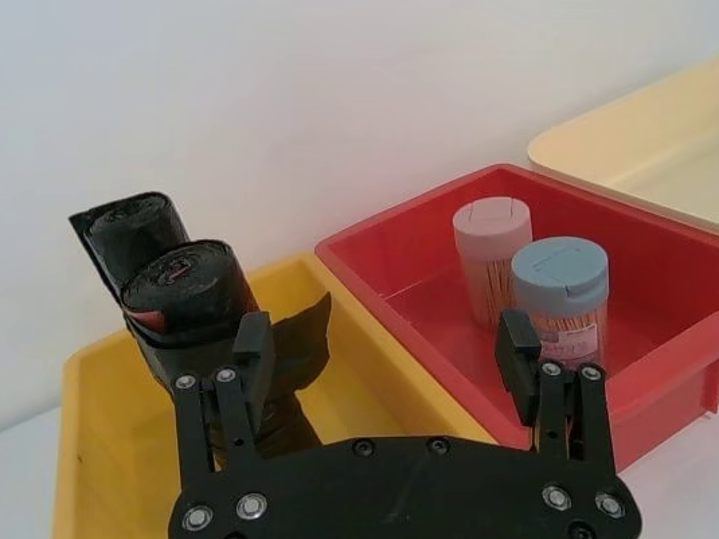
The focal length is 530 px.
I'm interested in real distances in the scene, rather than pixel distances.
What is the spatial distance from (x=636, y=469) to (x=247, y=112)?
14.04 inches

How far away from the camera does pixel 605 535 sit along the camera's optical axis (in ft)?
0.303

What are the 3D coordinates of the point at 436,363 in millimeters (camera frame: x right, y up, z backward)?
(38, -46, -257)

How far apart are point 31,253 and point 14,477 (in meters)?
0.159

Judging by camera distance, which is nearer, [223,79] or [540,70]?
[223,79]

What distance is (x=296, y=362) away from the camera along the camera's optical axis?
0.685ft

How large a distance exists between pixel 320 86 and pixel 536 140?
0.606 feet

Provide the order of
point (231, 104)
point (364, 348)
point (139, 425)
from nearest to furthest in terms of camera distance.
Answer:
point (364, 348), point (139, 425), point (231, 104)

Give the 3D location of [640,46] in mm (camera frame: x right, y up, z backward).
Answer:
(300, 238, -556)

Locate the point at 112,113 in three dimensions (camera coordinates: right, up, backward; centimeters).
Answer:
(-17.5, 11.0, -38.3)

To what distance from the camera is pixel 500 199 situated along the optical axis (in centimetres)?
35.3

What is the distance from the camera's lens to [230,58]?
40.1 centimetres

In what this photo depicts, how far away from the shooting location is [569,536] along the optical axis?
92mm

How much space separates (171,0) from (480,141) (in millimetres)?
293

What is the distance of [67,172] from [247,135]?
5.19 inches

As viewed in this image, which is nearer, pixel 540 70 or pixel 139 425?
pixel 139 425

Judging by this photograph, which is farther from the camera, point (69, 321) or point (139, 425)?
point (69, 321)

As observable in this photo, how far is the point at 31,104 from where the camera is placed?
0.362 metres

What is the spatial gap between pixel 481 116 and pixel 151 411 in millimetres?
386

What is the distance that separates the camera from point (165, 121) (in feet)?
1.309

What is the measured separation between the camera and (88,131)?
0.381 m

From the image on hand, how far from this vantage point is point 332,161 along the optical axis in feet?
1.521

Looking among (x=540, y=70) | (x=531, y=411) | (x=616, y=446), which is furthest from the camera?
(x=540, y=70)
